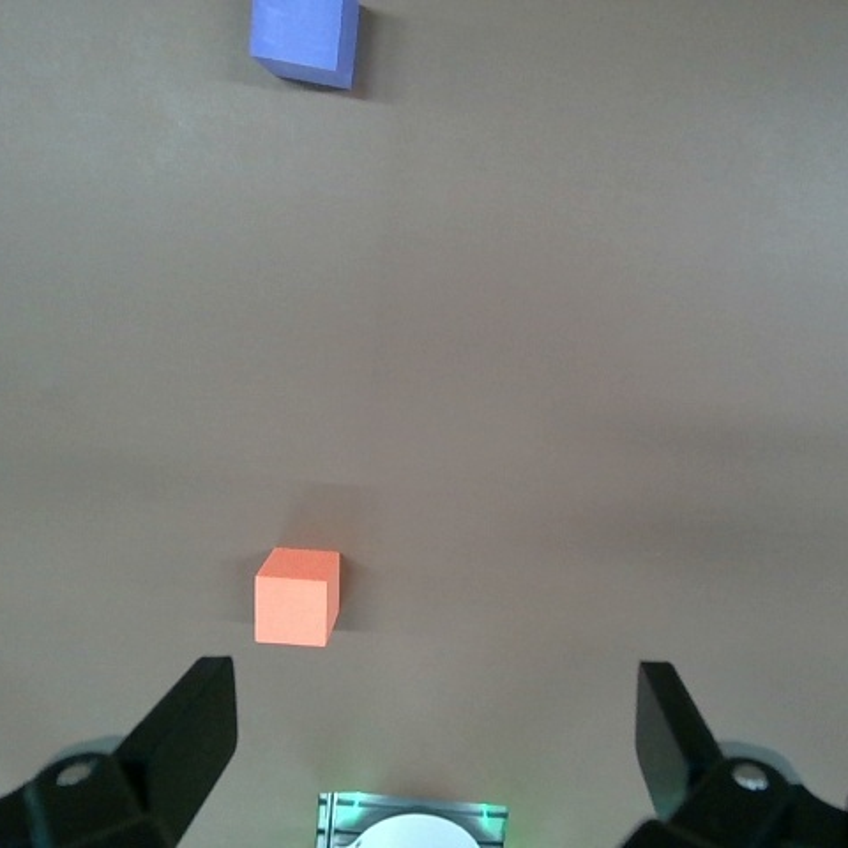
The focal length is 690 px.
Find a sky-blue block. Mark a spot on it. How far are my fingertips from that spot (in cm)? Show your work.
Where the fingertips would meet: at (443, 675), depth ≈ 16.4 cm
Sky-blue block: at (301, 39), depth ≈ 46.2 cm
Forward = object depth − fingertip depth = 46.2 − 16.4 = 29.8 cm
Right of the fingertips ≈ -11.7 cm
Down from the fingertips ≈ -32.4 cm
Straight-line distance = √(forward² + right² + down²) = √(29.8² + (-11.7)² + (-32.4)²) = 45.5 cm
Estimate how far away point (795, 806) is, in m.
0.101
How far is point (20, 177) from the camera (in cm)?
53.5
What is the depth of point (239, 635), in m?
0.646
